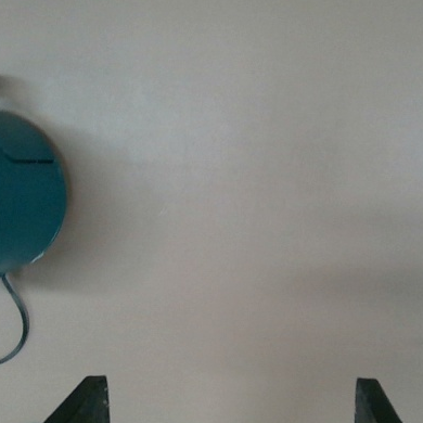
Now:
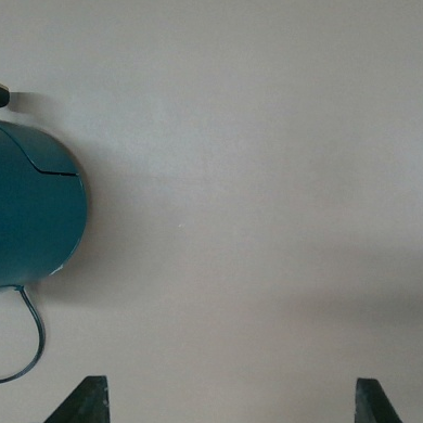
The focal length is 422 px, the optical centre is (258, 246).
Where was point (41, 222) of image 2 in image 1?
[16, 212]
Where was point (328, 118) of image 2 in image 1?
[311, 103]
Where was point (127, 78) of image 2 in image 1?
[104, 60]
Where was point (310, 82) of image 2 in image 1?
[294, 65]
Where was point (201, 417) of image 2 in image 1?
[185, 401]
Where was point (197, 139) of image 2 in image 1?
[178, 124]
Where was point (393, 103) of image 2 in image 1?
[378, 87]
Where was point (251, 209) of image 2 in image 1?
[233, 196]
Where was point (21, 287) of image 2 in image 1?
[2, 275]
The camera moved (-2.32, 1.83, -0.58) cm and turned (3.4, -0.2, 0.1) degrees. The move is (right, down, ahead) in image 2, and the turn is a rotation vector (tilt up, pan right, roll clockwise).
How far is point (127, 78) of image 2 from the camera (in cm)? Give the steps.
Match in image 1: (104, 60)
Lens distortion: small
Corrected for the turn = (104, 60) rotated by (-3.4, 0.2, -0.1) degrees = (109, 90)
Shift in x = 109 - 127 = -18 px
Pixels from centre = 109 - 258 = -149 px
Depth = (focal length * move right - pixels from centre * move ahead) / shift = (422 * (-2.32) - (-149) * (-0.58)) / (-18) = (-979.04 - 86.42) / (-18) = -1065.46 / (-18) = 59.2 cm
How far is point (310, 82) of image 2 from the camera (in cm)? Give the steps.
Match in image 1: (294, 65)
Lens distortion: small
Corrected for the turn = (294, 65) rotated by (-3.4, 0.2, -0.1) degrees = (294, 94)
Shift in x = 294 - 310 = -16 px
Pixels from centre = 294 - 258 = 36 px
Depth = (focal length * move right - pixels from centre * move ahead) / shift = (422 * (-2.32) - 36 * (-0.58)) / (-16) = (-979.04 - (-20.88)) / (-16) = -958.16 / (-16) = 59.9 cm
